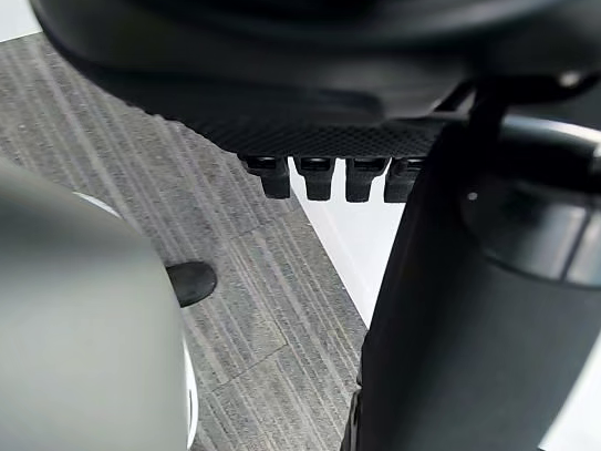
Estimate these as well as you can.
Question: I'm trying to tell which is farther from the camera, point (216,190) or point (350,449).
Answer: Point (216,190)

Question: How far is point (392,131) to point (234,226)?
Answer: 575 mm

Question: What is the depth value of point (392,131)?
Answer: 67 mm

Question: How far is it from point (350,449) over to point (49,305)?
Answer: 119 mm

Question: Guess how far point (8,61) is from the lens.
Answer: 608 mm

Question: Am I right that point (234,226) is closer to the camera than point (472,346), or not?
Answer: No

